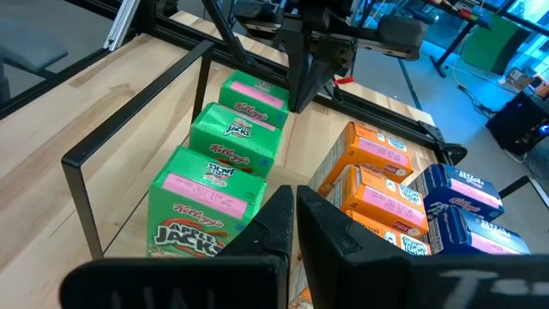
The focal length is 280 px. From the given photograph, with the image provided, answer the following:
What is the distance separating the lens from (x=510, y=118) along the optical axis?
3.10 meters

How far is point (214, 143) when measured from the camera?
23.0cm

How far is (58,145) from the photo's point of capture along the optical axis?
35.5 centimetres

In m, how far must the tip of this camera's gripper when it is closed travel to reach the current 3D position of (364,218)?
0.12

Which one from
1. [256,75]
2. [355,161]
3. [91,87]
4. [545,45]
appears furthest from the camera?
[545,45]

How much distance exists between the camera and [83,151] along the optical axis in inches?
6.24

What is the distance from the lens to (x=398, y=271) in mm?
37

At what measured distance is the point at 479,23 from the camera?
3.58 metres

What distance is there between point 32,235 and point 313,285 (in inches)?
12.80

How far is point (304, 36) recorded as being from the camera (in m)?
0.27

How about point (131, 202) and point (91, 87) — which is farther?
point (91, 87)

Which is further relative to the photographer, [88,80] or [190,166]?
[88,80]

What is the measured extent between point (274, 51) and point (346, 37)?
1.692 ft

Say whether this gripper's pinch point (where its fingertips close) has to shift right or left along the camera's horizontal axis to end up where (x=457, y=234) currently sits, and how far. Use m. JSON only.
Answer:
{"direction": "right", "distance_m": 0.151}

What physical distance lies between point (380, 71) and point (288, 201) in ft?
11.99

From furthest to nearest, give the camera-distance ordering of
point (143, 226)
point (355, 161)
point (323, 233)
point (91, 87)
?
point (91, 87), point (143, 226), point (355, 161), point (323, 233)

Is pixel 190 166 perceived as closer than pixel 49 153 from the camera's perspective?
Yes

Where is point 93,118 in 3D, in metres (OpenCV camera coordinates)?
(-0.261, -0.051, 0.402)

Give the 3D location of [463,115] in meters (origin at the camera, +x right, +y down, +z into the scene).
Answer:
(2.303, -0.458, 3.331)

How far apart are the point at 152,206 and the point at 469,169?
293.2 cm

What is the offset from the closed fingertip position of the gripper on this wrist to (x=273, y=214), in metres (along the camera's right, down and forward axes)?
(-0.010, -0.001, -0.031)

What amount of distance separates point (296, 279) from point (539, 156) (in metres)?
4.24

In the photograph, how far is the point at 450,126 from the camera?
9.805 feet

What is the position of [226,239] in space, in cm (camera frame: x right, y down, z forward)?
(-3.2, 6.1, 19.7)

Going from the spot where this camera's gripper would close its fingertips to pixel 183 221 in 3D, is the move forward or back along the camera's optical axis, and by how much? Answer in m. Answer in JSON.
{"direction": "forward", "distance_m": 0.088}

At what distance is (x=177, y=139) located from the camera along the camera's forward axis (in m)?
0.43

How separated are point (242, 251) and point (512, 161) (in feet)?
12.39
